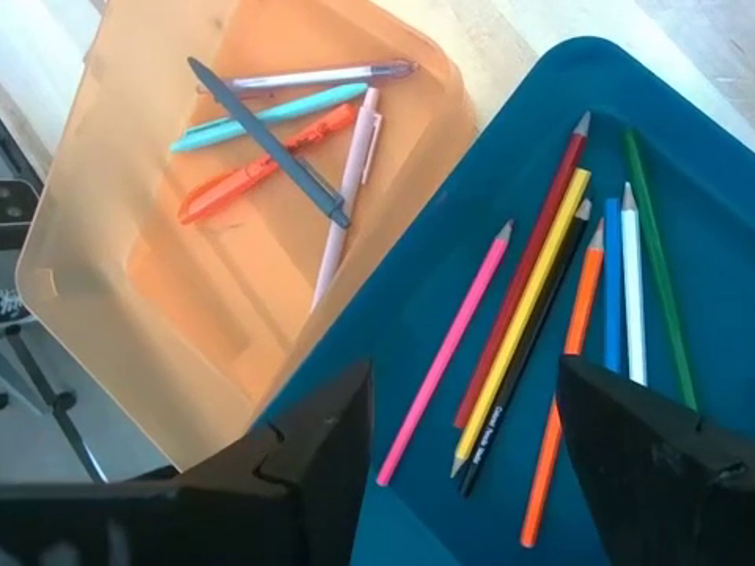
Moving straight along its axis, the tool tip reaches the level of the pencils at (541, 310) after 136 mm.
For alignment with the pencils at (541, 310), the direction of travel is right.
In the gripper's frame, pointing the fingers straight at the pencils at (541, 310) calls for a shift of 52 mm right and 44 mm down.
